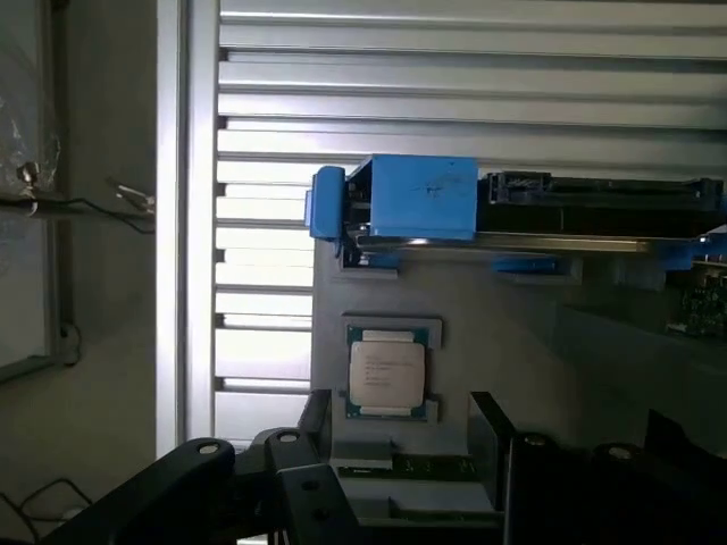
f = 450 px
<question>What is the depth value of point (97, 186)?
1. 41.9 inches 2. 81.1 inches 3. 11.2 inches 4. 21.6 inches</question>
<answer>1</answer>
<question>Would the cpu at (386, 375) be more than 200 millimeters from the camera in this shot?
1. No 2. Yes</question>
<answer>2</answer>
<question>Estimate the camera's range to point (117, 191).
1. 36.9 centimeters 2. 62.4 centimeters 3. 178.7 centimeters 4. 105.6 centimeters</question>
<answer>4</answer>
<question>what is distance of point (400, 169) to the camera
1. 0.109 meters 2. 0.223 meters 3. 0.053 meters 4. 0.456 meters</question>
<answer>1</answer>
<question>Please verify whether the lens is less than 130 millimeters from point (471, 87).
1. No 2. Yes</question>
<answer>1</answer>
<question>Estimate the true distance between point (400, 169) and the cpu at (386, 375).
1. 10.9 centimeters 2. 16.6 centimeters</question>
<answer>2</answer>
